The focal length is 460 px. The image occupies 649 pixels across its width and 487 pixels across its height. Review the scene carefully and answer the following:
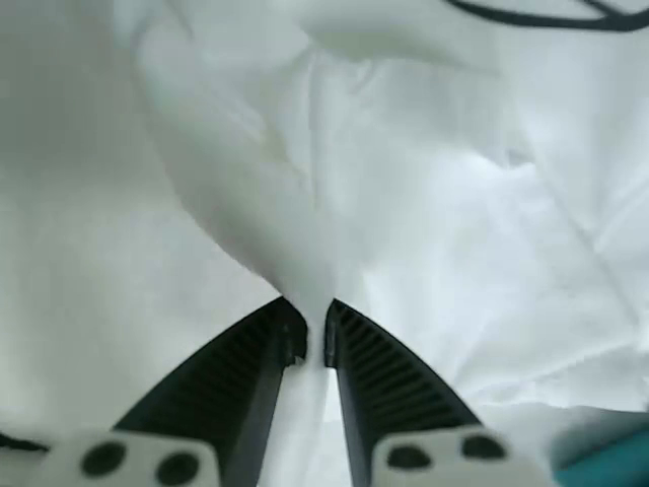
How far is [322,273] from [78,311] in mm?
97

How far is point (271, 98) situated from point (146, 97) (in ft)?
0.123

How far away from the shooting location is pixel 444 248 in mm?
150

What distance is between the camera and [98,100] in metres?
0.138

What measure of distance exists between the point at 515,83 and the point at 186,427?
12.2 cm

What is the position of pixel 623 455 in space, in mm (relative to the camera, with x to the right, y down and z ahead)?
(115, 84, 182)

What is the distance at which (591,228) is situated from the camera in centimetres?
14.7

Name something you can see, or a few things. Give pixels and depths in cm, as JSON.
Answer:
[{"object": "white cloth", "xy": [427, 233], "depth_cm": 14.8}]

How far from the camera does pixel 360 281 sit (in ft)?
0.496

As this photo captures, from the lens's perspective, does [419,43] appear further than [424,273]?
No

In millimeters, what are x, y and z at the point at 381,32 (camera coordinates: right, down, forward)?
(13, -57, 124)

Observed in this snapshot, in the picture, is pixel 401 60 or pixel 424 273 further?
pixel 424 273

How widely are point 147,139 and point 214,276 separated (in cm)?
5.1

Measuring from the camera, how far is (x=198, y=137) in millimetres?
135

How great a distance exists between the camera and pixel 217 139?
0.440 ft

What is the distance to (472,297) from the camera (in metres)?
0.157

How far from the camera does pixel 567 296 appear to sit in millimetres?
157
